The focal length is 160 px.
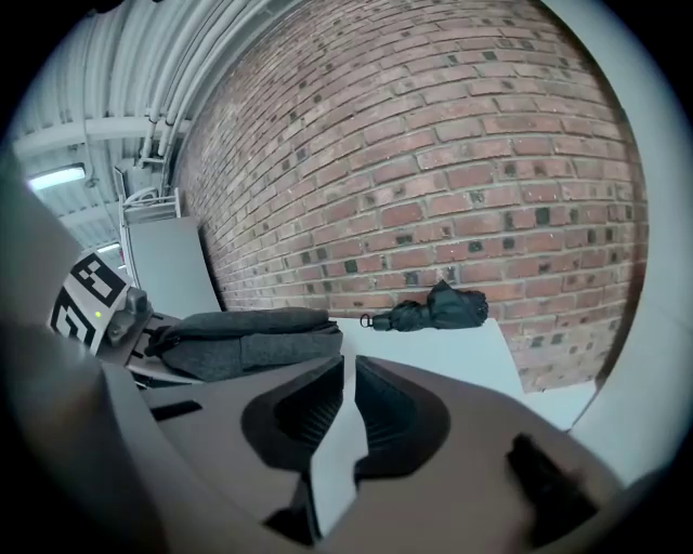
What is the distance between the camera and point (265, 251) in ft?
2.256

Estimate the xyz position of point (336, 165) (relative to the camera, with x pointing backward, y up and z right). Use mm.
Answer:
(-430, 330, -41)

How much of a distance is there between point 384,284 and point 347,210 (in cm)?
24.4

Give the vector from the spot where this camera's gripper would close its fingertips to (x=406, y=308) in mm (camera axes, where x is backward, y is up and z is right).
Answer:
(-269, -26, 142)

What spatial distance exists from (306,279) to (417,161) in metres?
0.524

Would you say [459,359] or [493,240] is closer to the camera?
[459,359]

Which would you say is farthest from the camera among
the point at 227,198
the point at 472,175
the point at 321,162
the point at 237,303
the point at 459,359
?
the point at 237,303

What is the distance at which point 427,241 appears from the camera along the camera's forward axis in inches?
15.29

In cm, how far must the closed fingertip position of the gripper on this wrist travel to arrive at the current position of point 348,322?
43.0

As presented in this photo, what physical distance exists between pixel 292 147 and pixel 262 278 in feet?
1.962

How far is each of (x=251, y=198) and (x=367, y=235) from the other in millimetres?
582

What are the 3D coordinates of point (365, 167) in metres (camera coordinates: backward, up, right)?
(-0.397, 0.298, 0.042)

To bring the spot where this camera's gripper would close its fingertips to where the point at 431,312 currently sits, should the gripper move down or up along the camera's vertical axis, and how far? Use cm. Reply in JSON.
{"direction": "down", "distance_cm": 3.0}

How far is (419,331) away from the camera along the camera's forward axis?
0.373 metres

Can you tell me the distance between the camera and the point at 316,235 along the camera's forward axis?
21.02 inches

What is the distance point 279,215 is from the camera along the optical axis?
0.586 meters

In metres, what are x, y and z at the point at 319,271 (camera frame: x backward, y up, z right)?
(-0.572, 0.018, -0.107)

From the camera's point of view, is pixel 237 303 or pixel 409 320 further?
pixel 237 303

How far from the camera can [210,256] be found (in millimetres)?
1061

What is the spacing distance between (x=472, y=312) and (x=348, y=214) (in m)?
0.409

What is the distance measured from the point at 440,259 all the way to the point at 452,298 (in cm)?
10.9

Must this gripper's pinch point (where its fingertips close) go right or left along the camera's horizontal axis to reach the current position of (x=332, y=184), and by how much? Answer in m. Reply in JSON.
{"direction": "left", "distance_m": 0.045}

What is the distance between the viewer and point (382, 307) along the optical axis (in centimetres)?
50.1

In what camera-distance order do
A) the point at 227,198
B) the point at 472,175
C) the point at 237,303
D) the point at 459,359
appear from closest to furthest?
1. the point at 459,359
2. the point at 472,175
3. the point at 227,198
4. the point at 237,303

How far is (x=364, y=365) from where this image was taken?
0.101 m

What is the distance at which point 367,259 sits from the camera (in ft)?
1.562

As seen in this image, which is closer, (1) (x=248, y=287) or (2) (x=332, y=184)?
(2) (x=332, y=184)
